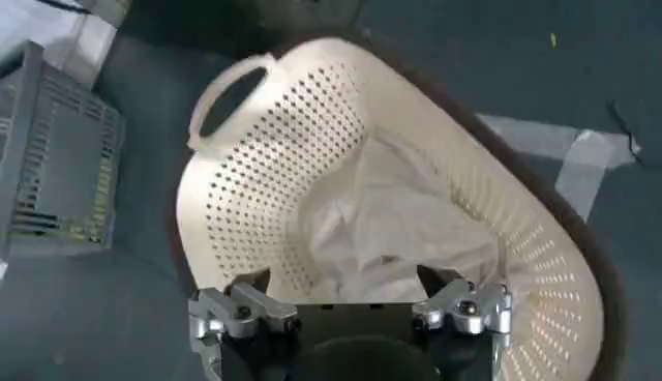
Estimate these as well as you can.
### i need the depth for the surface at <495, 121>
~45.1 cm

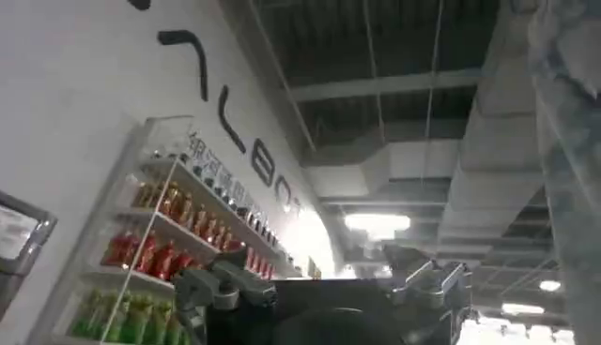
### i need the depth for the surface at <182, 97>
~248.8 cm

